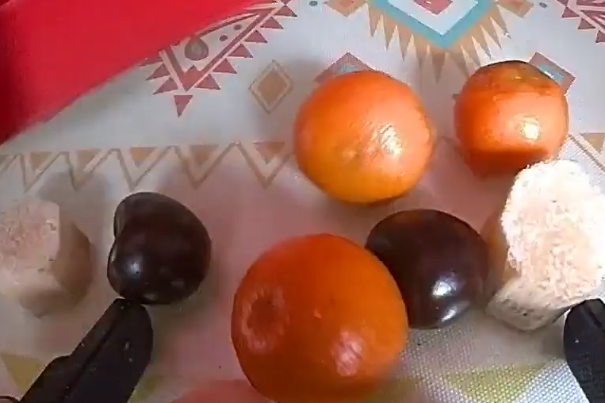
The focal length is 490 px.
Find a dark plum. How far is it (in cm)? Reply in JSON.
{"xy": [429, 267], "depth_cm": 9.8}
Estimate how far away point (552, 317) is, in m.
0.104
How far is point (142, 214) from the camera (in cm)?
10.6
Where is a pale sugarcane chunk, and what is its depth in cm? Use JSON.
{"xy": [552, 242], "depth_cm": 10.0}
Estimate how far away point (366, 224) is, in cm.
13.0
